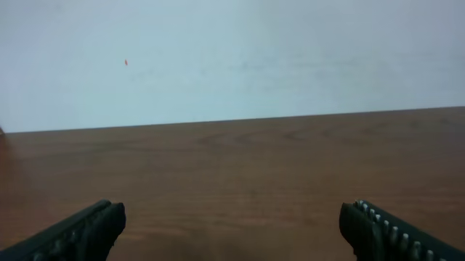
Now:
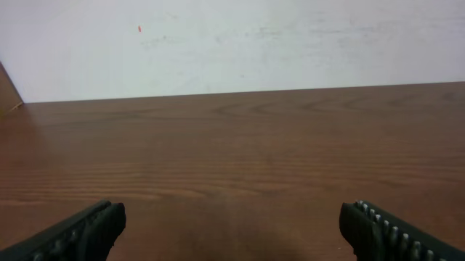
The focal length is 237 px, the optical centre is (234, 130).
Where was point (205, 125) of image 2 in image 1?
[190, 156]
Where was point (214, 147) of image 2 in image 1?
[199, 180]
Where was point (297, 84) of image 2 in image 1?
[280, 113]
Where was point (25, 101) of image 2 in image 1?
[5, 132]
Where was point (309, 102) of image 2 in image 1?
[291, 131]
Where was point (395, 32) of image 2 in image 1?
[368, 65]
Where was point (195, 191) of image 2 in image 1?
[179, 229]
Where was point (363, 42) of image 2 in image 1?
[340, 74]
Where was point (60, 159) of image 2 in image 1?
[42, 195]
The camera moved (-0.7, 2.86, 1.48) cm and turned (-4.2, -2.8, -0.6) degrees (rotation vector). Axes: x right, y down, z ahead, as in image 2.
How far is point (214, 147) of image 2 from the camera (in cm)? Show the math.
In image 1: (199, 180)
Lens distortion: small
Corrected for the turn = (199, 180) rotated by (4.2, 2.8, 0.6) degrees = (211, 162)
Shift in y = 162 - 147 = 15 px
Pixels from centre = 162 - 130 = 32 px
Depth = (focal length * move down - pixels from centre * move ahead) / shift = (237 * 2.86 - 32 * 1.48) / 15 = (677.82 - 47.36) / 15 = 630.46 / 15 = 42.0 cm
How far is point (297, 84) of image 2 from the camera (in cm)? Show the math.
In image 1: (280, 113)
Lens distortion: small
Corrected for the turn = (280, 113) rotated by (4.2, 2.8, 0.6) degrees = (293, 96)
Shift in y = 96 - 84 = 12 px
Pixels from centre = 96 - 130 = -34 px
Depth = (focal length * move down - pixels from centre * move ahead) / shift = (237 * 2.86 - (-34) * 1.48) / 12 = (677.82 - (-50.32)) / 12 = 728.14 / 12 = 60.7 cm
